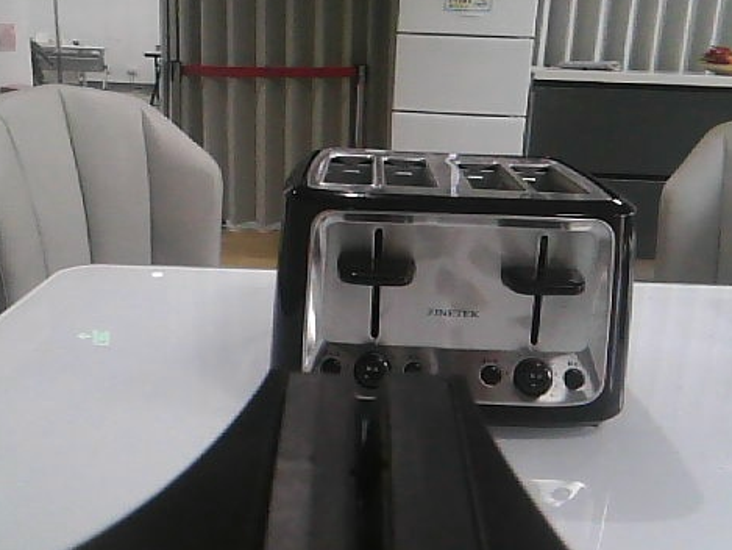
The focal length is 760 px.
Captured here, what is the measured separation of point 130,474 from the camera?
499 mm

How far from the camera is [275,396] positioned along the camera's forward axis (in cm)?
11.1

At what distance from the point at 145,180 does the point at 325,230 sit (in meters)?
1.233

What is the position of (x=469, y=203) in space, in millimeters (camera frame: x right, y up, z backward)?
(71, 49, -522)

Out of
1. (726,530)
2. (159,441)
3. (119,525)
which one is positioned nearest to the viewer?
(119,525)

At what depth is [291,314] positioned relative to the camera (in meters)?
0.548

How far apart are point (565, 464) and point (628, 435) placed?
0.076m

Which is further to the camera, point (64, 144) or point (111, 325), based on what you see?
point (64, 144)

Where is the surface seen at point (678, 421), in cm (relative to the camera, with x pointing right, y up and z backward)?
(24.5, -11.4, -60.6)

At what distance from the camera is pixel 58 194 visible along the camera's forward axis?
1.525 m

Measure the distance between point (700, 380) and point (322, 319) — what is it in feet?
1.180

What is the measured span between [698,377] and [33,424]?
553 millimetres

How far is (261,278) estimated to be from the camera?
90.7cm

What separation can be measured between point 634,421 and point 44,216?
1.236 meters

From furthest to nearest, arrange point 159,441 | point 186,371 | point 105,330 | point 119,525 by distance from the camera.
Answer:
point 105,330, point 186,371, point 159,441, point 119,525

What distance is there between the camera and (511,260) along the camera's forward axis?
534 millimetres

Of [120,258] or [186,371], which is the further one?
[120,258]

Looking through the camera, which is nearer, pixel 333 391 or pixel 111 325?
pixel 333 391

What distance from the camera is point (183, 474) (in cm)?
8.8

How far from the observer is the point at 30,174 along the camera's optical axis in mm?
1451

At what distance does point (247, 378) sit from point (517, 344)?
9.02 inches

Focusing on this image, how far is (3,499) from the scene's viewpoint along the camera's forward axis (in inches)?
18.48

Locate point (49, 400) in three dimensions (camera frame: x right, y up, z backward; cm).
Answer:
(-24.1, -9.6, -59.1)
